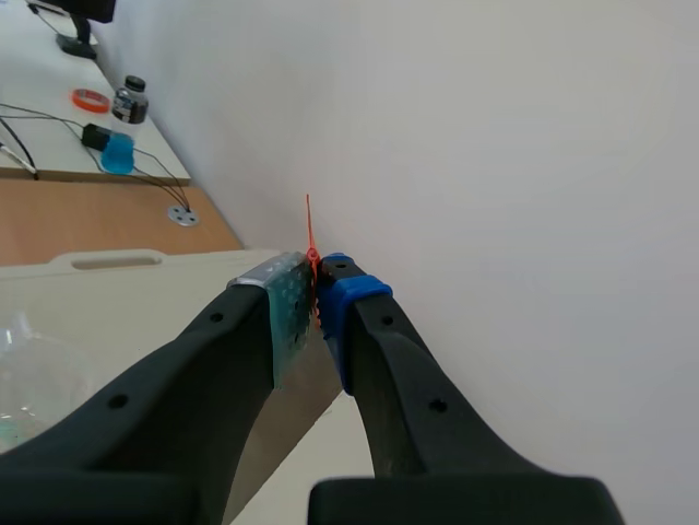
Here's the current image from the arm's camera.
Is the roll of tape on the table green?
No, it's orange-red.

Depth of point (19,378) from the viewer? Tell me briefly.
0.333 m from the camera.

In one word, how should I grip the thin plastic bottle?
Gently

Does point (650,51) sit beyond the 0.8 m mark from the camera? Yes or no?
no

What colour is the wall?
White

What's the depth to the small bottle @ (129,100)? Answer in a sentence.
It's 0.893 m away.

